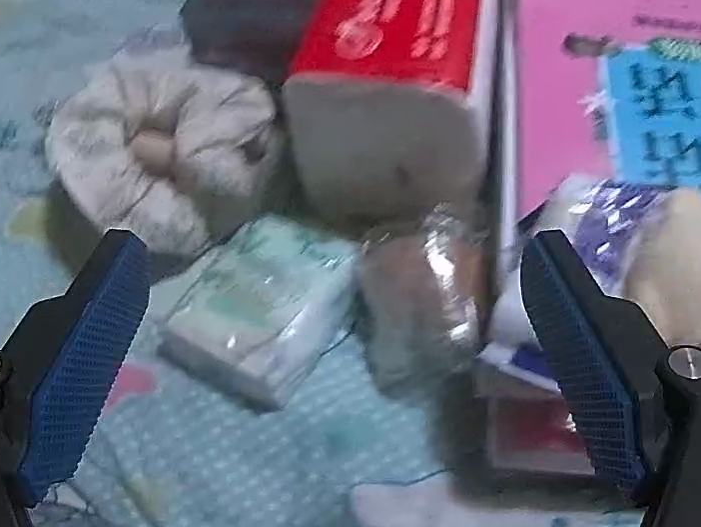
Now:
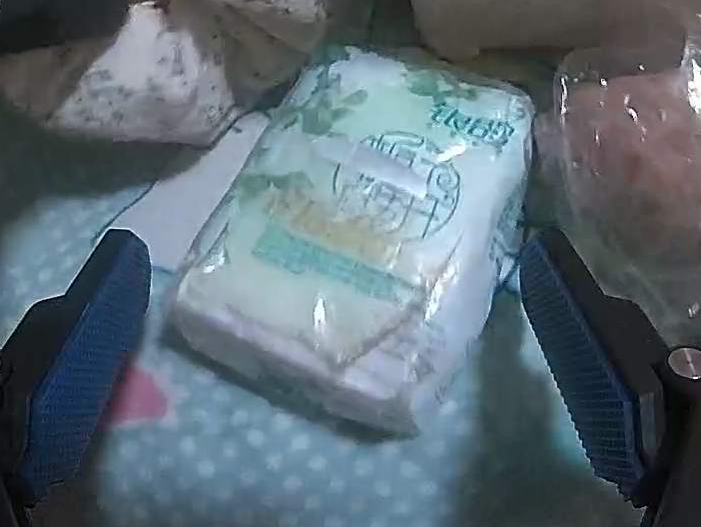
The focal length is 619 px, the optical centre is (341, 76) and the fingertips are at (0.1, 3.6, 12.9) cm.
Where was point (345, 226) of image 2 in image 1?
[249, 297]
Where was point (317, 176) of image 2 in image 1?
[240, 273]
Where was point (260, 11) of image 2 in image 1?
[220, 194]
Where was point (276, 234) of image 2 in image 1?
[216, 298]
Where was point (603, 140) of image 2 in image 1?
[381, 267]
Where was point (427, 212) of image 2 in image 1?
[288, 294]
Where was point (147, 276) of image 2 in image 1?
[144, 288]
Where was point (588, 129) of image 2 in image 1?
[375, 262]
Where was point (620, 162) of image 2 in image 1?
[387, 278]
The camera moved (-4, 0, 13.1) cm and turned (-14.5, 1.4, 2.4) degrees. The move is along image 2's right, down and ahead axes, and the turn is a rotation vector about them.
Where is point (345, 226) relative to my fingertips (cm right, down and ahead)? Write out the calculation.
In image 1: (249, 297)
Lens distortion: small
Corrected for the turn = (249, 297) rotated by (14.5, -1.4, -2.4) degrees = (245, 136)
Parallax in x = 245 − 345 = -100 px
Pixels from centre = 245 − 341 = -96 px
Depth = (focal length × move right − pixels from centre × move ahead) ÷ parallax = (619 × (-4) − (-96) × 13.1) ÷ (-100) = (-2476 − (-1257.6)) ÷ (-100) = -1218.4 ÷ (-100) = 12.2 cm
Right of the camera = (x − centre x) × depth ÷ focal length = (345 − 341) × 12.2 ÷ 619 = 0.1 cm
Down from the camera = (y − centre y) × depth ÷ focal length = (226 − 76) × 12.2 ÷ 619 = 3.0 cm
Offset = (right, down, depth) − fingertips = (0.1, 3.0, 12.2) − (0.1, 3.6, 12.9) = (0.0, -0.6, -0.7) cm
Is that point where the fingertips would close? yes
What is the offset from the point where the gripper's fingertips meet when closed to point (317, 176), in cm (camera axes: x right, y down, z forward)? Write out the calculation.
In image 1: (240, 273)
Lens distortion: too large to triangulate
Estimated depth ≈ 12.0 cm
Right of the camera = (x − centre x) × depth ÷ focal length = (317 − 341) × 12.0 ÷ 619 = -0.5 cm
Down from the camera = (y − centre y) × depth ÷ focal length = (176 − 76) × 12.0 ÷ 619 = 1.9 cm
Offset = (right, down, depth) − fingertips = (-0.5, 1.9, 12.0) − (0.1, 3.6, 12.9) = (-0.6, -1.7, -0.9) cm
Is that point where the fingertips would close? no
